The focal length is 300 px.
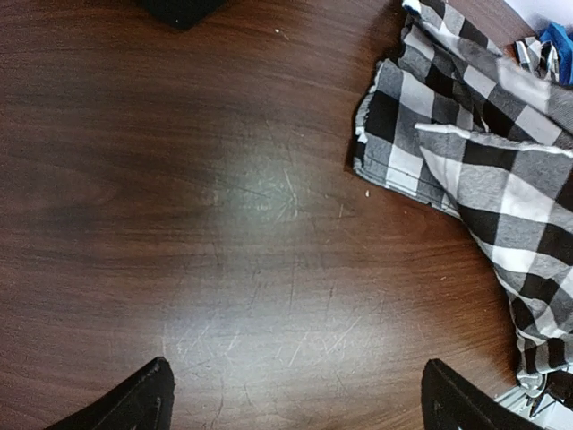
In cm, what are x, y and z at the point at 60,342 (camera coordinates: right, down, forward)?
(-16.5, 8.4, 15.8)

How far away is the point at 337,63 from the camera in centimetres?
22.7

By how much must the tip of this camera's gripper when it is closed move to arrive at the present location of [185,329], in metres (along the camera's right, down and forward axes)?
(-0.077, 0.020, 0.100)

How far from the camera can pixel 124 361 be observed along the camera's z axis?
17.6 centimetres

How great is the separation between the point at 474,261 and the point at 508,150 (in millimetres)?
150

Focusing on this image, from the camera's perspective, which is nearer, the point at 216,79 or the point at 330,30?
the point at 216,79

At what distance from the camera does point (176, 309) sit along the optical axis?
19.1cm

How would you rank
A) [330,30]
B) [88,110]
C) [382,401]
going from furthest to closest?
1. [382,401]
2. [330,30]
3. [88,110]

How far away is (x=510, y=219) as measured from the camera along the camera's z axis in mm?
218

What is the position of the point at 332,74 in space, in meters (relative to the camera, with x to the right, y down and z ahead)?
(0.032, -0.123, 0.226)

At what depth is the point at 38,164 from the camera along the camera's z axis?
0.150 m

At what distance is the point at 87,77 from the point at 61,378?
8.56 inches

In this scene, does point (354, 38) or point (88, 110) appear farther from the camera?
point (354, 38)

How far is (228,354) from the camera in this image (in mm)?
205

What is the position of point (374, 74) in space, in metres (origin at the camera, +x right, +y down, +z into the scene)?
(0.072, -0.134, 0.241)

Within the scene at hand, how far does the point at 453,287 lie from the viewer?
29.0cm

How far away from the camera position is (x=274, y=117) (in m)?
0.210

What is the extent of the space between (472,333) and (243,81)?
0.369 m

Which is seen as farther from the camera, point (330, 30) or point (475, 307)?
point (475, 307)

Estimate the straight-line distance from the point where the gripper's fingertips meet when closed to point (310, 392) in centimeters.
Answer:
16.6

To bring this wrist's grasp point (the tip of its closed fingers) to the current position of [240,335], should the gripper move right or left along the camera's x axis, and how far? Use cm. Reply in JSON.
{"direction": "left", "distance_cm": 4.0}

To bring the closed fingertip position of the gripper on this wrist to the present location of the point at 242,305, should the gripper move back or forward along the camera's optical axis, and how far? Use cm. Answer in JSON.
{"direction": "forward", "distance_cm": 11.4}

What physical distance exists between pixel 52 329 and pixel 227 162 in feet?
0.575

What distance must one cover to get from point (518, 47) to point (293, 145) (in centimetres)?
46.4

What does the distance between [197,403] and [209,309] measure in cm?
8.0

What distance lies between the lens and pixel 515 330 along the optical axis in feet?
1.186

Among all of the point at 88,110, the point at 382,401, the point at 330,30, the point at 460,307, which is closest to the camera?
the point at 88,110
